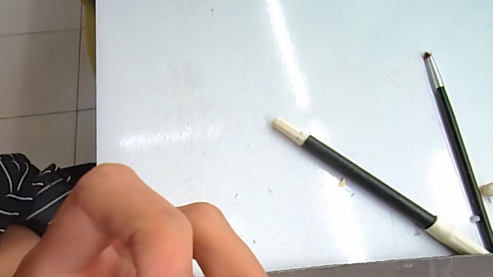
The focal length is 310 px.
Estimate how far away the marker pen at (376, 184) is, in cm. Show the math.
Edges: (274, 118), (474, 254)
Physical size parallel to the image plane ≈ 14.5 cm
Apparent size = √((474 - 274)² + (254 - 118)²) = 242 px
Depth = focal length · physical size / apparent size = 310 · 14.5 / 242 = 18.6 cm
